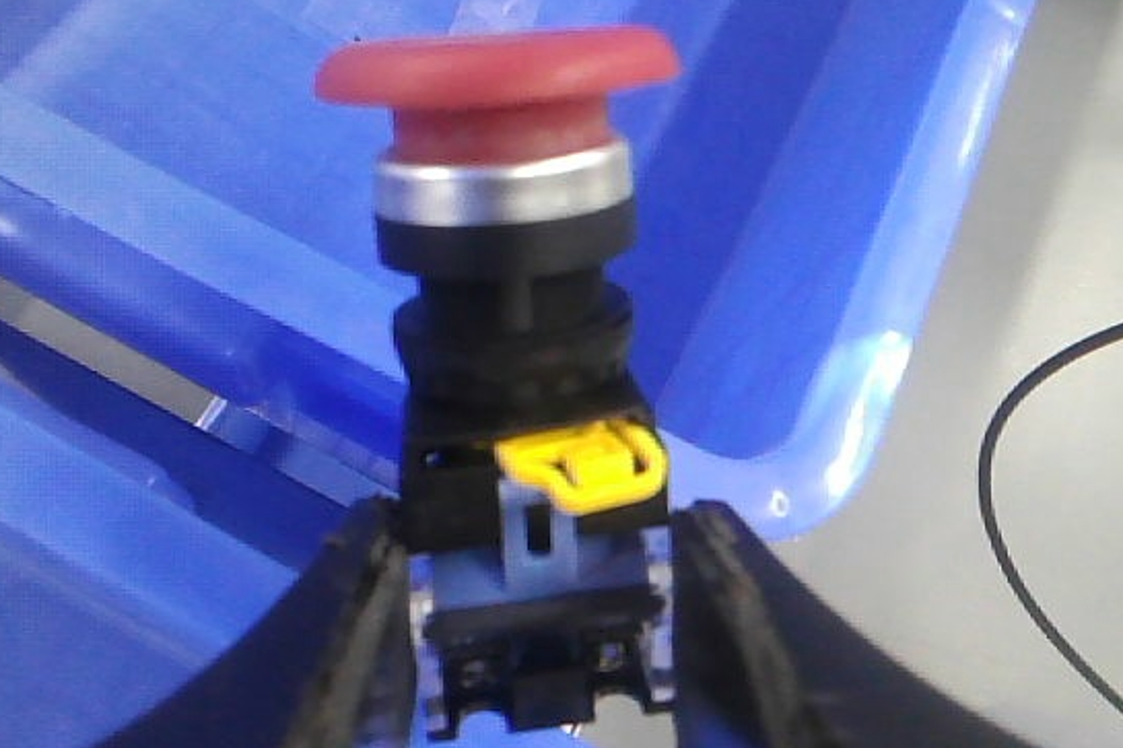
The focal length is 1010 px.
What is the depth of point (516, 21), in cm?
43.7
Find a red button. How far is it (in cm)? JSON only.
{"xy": [472, 97], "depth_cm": 10.1}
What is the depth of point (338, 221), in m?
0.384
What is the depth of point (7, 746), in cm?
29.1
